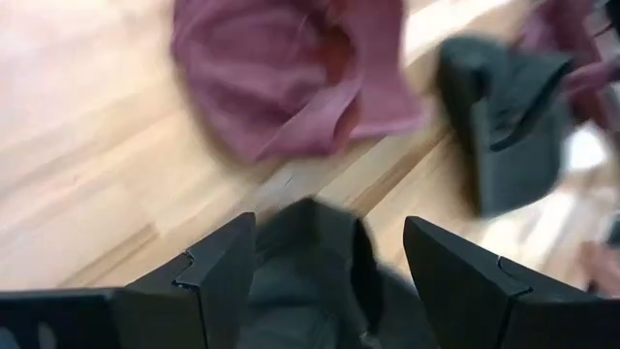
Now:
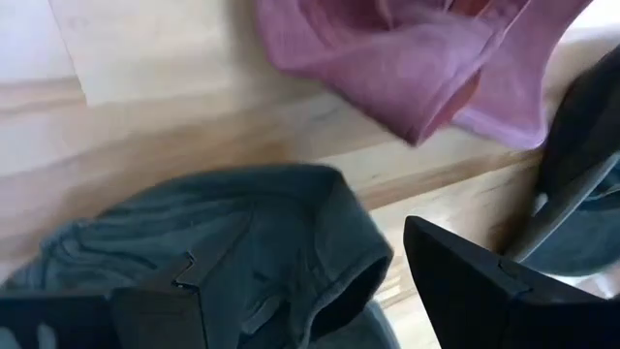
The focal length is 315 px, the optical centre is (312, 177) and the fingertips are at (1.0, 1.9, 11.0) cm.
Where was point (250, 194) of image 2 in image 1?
[273, 241]
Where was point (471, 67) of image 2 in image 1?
[343, 106]
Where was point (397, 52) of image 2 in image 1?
[301, 121]
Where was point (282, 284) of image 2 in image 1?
[330, 299]
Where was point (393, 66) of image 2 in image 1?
[302, 127]
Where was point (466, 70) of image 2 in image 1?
[340, 108]
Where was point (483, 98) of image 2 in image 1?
[373, 117]
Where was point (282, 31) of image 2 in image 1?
[244, 144]
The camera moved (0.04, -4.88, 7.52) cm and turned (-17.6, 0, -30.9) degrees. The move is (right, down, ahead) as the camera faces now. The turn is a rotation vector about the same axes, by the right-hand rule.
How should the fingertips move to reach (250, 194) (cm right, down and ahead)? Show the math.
Same point in image 1: (273, 241)
Lens distortion: small
With the camera's turn undone = (273, 241) rotated by (17.6, 0, 30.9) degrees = (272, 119)
Disparity in y = 119 - 194 = -75 px
Pixels from centre = 119 - 177 = -58 px
Depth = (focal length · move down - pixels from centre · move ahead) / disparity = (315 · (-4.88) - (-58) · 7.52) / (-75) = (-1537.2 - (-436.16)) / (-75) = -1101.04 / (-75) = 14.7 cm
Right of the camera = (x - centre x) · depth / focal length = (250 - 312) · 14.7 / 315 = -2.9 cm
Down from the camera = (y - centre y) · depth / focal length = (194 - 177) · 14.7 / 315 = 0.8 cm
Offset = (right, down, depth) - fingertips = (-2.9, 0.8, 14.7) - (1.0, 1.9, 11.0) = (-3.9, -1.1, 3.7) cm
Between the fingers? no
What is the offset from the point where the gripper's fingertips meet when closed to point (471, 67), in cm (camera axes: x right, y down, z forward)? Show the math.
Same point in image 1: (343, 106)
Lens distortion: small
With the camera's turn undone = (343, 106) rotated by (17.6, 0, 30.9) degrees = (410, 29)
Disparity in x = 410 - 471 = -61 px
Pixels from centre = 410 - 312 = 98 px
Depth = (focal length · move right - pixels from centre · move ahead) / disparity = (315 · 0.04 - 98 · 7.52) / (-61) = (12.6 - 736.96) / (-61) = -724.36 / (-61) = 11.9 cm
Right of the camera = (x - centre x) · depth / focal length = (471 - 312) · 11.9 / 315 = 6.0 cm
Down from the camera = (y - centre y) · depth / focal length = (67 - 177) · 11.9 / 315 = -4.2 cm
Offset = (right, down, depth) - fingertips = (6.0, -4.2, 11.9) - (1.0, 1.9, 11.0) = (5.0, -6.1, 0.9) cm
Between the fingers? no
